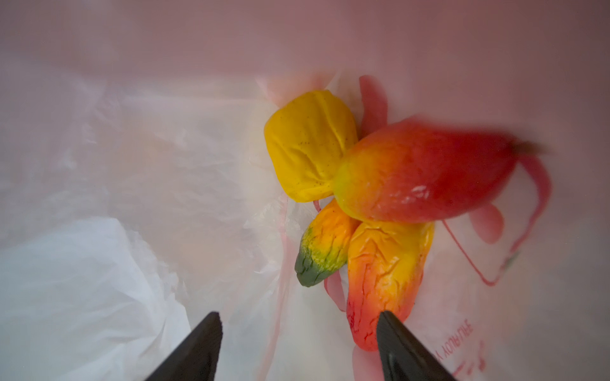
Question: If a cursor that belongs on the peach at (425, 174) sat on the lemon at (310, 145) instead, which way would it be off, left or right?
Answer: Left.

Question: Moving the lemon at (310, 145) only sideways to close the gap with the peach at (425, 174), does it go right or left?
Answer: Right.

